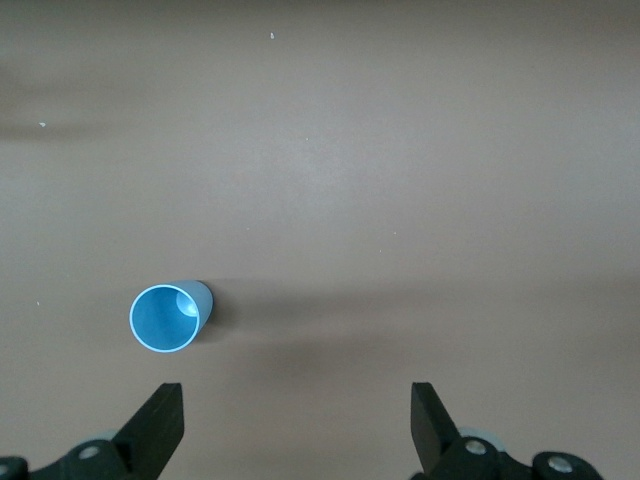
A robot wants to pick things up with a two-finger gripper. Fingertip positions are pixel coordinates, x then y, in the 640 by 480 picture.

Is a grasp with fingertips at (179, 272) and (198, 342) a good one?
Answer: Yes

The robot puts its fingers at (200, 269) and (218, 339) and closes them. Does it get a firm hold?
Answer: No

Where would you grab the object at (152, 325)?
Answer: [[161, 277], [204, 332]]

